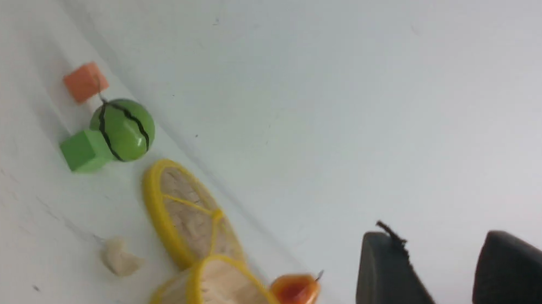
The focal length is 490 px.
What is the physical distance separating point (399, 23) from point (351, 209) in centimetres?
37.3

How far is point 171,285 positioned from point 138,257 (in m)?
0.049

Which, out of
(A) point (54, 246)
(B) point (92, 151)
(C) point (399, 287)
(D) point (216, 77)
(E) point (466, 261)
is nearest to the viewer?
(C) point (399, 287)

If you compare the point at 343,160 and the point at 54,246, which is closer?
the point at 54,246

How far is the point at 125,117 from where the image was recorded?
1.888 ft

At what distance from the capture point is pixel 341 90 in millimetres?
848

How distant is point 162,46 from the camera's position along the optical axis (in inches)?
31.08

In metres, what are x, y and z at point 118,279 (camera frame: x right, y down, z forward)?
(-0.148, 0.124, 0.472)

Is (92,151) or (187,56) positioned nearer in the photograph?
(92,151)

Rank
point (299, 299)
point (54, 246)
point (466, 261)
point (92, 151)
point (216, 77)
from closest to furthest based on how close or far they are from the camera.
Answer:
point (54, 246) < point (92, 151) < point (299, 299) < point (216, 77) < point (466, 261)

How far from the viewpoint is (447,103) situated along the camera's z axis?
2.808ft

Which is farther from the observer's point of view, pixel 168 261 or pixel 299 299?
pixel 299 299

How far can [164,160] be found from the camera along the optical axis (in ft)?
2.256

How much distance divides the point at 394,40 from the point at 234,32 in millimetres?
256

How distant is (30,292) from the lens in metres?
0.377

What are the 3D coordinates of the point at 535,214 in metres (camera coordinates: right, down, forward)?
(0.517, 0.122, 0.995)

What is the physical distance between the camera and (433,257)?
1.043 metres

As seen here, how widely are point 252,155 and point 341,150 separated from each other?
16.4 cm

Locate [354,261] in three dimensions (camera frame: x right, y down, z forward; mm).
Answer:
(173, 228, 1037)

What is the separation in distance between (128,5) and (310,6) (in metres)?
0.284

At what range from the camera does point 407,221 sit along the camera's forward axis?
99.2 cm

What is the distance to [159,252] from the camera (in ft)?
1.847

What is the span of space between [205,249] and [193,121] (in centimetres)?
30.6
